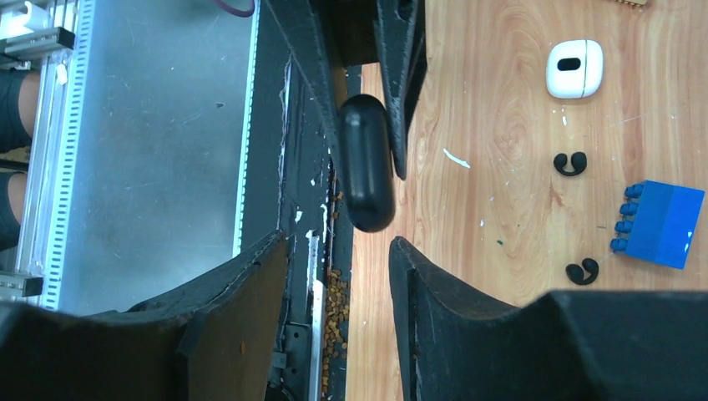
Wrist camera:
> What's the remaining forward stroke to the block located at x=659, y=212? [cm]
Estimated 9.2 cm.
> Operator check: the block located at x=659, y=212 left or right of TCP?
My answer: right.
